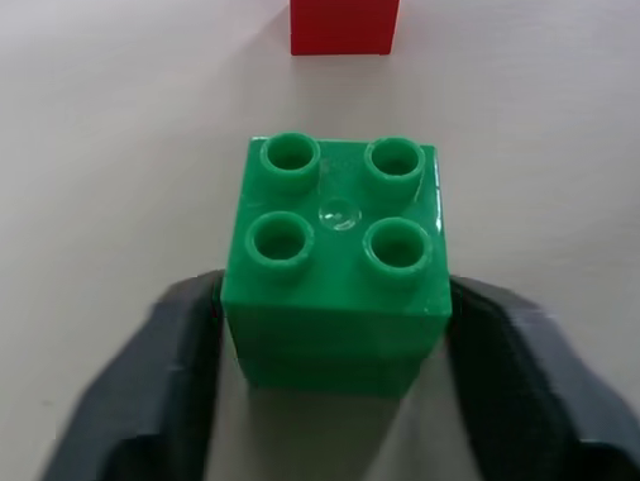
Q: Which one is more in the foreground, the green cube at (x=337, y=258) or the red cube at (x=348, y=5)?
A: the green cube
Q: Quick one: the surface at (x=440, y=58) nearer the lens than the surface at (x=176, y=336)?
A: no
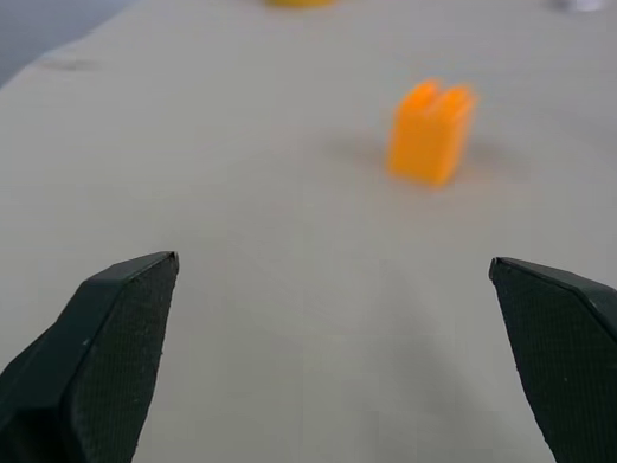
Q: Which one is more in the foreground, the orange-yellow cube at (x=432, y=130) or the surface at (x=571, y=304)?
A: the surface at (x=571, y=304)
